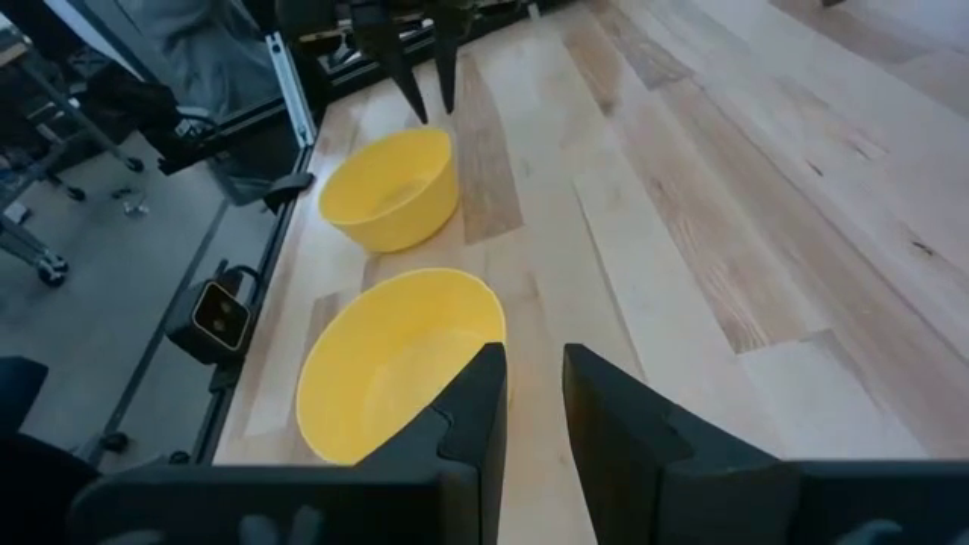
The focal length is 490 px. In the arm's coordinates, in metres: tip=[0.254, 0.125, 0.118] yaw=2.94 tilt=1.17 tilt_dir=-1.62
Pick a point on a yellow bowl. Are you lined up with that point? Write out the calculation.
Yellow bowl: at (409, 333)
Where the gripper would land, going straight down: (625, 544)
Gap right in the image ≈ -0.109 m
Gap up in the image ≈ 0.129 m
Image right, in the arm's axes = (cos(yaw), sin(yaw)) = (cos(2.94), sin(2.94)) = (-0.980, 0.200)
Image up, in the arm's axes = (-sin(yaw), cos(yaw)) = (-0.200, -0.980)
Move = gap right × image right + gap up × image up = -0.109 × (-0.980, 0.200) + 0.129 × (-0.200, -0.980) = (0.081, -0.148) m
Goal = tip + move = (0.254, 0.125) + (0.081, -0.148) = (0.335, -0.023) m
Distance to move = √(0.081² + (-0.148)²) = 0.169 m
Lined up (within 0.02 m)? 0.169 ≥ 0.02, so no
